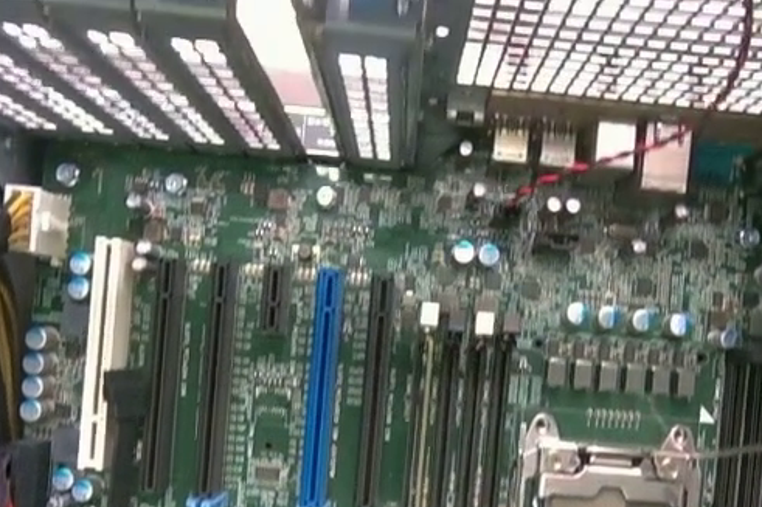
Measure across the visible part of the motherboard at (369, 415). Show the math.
Real size ≈ 27.1 cm
Opposite edges: (24, 417), (720, 413)
Size in the image = √((720 − 24)² + (417 − 413)²) = 696 px
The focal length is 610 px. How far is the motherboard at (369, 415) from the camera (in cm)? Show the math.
Distance = focal length × real size / size in the image = 610 × 27.1 / 696 = 23.8 cm
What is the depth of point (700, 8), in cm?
14.9
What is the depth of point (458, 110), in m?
0.215
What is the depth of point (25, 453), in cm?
22.0
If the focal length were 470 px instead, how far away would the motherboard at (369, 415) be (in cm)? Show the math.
Distance = focal length × real size / size in the image = 470 × 27.1 / 696 = 18.3 cm
